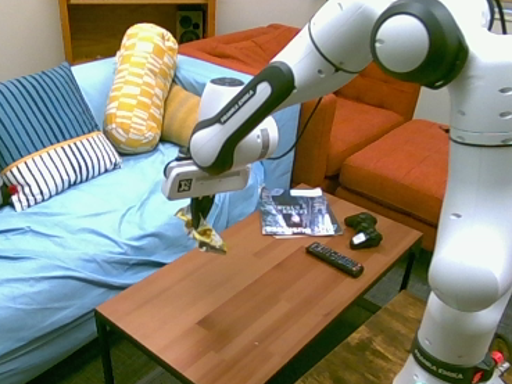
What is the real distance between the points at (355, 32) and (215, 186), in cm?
47.7
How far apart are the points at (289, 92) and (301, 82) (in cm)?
2.3
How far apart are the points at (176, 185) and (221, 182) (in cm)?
10.8
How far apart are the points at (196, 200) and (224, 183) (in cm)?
6.9
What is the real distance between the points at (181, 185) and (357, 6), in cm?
49.3
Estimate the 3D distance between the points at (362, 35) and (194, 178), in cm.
46.3
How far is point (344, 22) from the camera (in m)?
0.77
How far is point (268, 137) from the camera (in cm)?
99.9
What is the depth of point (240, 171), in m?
1.18
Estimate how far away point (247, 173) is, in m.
1.19
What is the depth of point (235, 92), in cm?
100.8
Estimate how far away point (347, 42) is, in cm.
77.6
